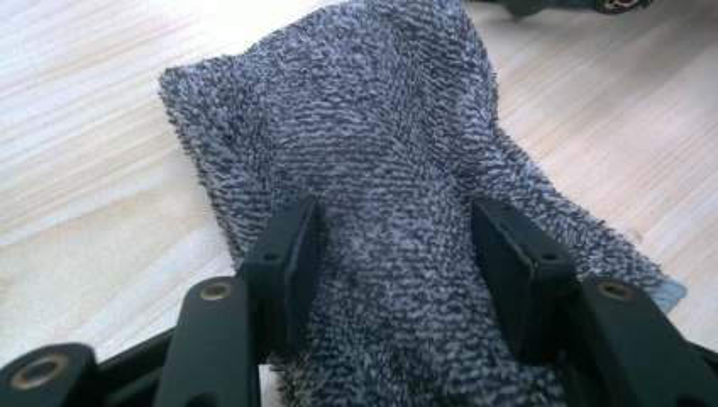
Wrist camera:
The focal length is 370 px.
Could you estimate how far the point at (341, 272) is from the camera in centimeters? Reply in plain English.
From where the picture was taken, the point at (341, 272) is about 9.0 cm away.

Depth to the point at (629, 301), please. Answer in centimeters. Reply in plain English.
Judging by eye, the point at (629, 301) is 6.3 cm from the camera.

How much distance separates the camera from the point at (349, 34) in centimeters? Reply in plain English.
Measured from the camera, the point at (349, 34) is 11.0 cm away.

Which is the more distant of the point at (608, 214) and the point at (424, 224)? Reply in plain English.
Seen from the camera, of the point at (608, 214) and the point at (424, 224) the further one is the point at (608, 214).

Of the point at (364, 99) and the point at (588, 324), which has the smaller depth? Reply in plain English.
Between the point at (588, 324) and the point at (364, 99), the nearer to the camera turns out to be the point at (588, 324).

